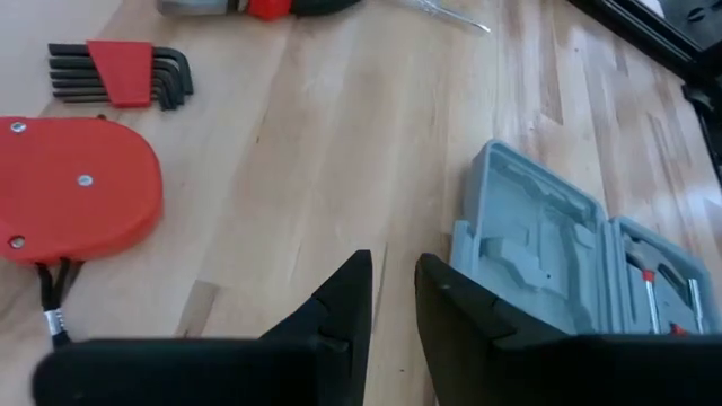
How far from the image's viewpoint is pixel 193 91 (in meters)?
0.200

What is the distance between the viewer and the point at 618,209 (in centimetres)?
34.1

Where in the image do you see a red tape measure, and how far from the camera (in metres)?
(75, 192), 0.142 metres

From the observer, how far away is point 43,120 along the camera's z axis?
0.147m

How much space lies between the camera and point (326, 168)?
8.66 inches

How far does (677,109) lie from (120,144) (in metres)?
0.632

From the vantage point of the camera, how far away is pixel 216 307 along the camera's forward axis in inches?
6.61

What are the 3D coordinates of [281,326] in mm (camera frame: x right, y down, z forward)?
(-14, 20, 62)

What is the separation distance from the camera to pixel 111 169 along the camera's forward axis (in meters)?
0.151

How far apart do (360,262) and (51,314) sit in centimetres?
13.2

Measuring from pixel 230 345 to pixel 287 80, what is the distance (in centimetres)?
22.0

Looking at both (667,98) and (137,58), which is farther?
(667,98)

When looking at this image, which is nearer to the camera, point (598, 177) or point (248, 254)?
point (248, 254)

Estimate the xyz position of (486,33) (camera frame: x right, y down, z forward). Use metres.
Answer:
(0.119, -0.168, 0.353)

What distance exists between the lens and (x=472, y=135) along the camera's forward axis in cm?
28.8

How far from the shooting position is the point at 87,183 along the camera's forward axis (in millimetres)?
145

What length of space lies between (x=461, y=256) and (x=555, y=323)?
95mm

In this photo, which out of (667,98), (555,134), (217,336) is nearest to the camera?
(217,336)
